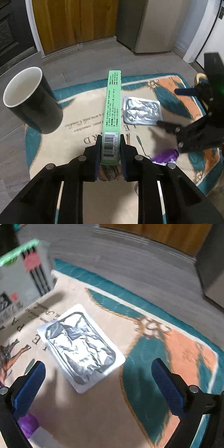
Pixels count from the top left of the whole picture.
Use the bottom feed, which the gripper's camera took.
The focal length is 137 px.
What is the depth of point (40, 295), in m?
0.14
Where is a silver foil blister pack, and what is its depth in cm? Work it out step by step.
Position in the image: (81, 346)
Edges: (57, 363), (102, 330)
Apparent span = √((102 − 57)² + (363 − 330)²) = 56 px
Physical span ≈ 7.0 cm
Depth = focal length × physical span / apparent span = 137 × 7.0 / 56 = 17.1 cm
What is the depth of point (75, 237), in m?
0.72
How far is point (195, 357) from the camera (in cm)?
15.7
